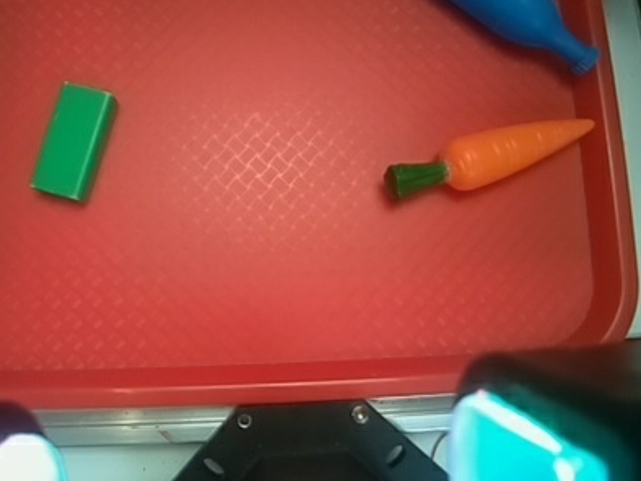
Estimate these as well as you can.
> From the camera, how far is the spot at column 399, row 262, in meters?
0.305 metres.
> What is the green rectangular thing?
It is a green block.
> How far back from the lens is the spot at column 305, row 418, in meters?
0.273 metres.
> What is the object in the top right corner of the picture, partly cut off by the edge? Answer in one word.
Bottle
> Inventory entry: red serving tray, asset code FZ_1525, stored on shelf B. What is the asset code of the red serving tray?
The asset code is FZ_1525.
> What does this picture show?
A robot gripper's camera looks down at a red tray holding a green block, a toy carrot and part of a blue bottle.
